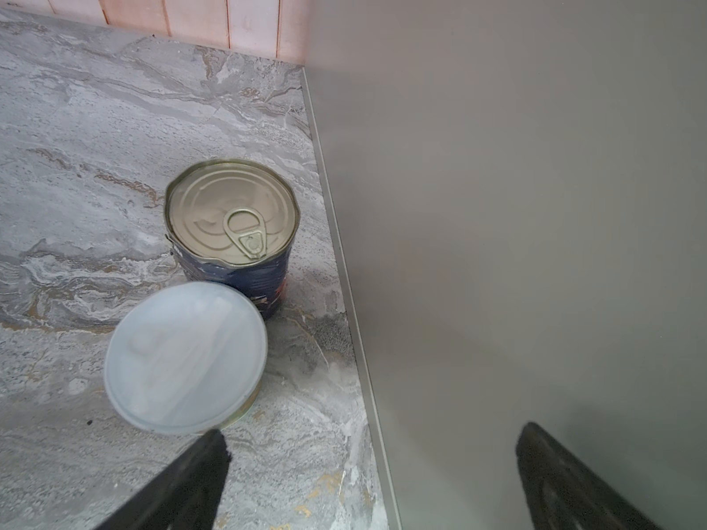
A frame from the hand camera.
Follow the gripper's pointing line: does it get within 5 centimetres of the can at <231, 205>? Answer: Nope
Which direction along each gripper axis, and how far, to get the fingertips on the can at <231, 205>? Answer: Left 8.2 centimetres; up 4.2 centimetres; forward 11.7 centimetres
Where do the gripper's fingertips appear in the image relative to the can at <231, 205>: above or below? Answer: Below
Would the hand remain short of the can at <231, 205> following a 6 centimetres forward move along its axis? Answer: Yep
